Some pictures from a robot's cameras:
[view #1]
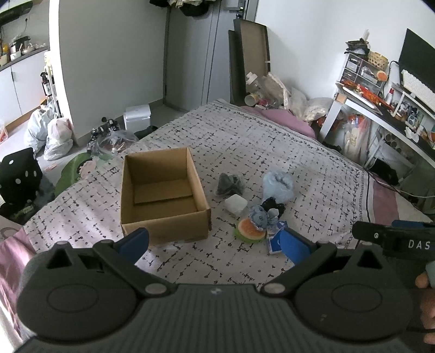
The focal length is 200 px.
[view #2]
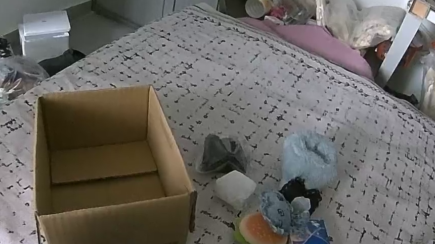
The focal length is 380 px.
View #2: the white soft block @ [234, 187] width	4.4 cm
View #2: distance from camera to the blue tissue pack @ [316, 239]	41.8 cm
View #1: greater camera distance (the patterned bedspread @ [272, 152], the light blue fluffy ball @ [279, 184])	the patterned bedspread
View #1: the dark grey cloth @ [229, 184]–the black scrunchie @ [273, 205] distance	11.4 cm
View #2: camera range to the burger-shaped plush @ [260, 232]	41.3 cm
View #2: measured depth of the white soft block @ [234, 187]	45.5 cm
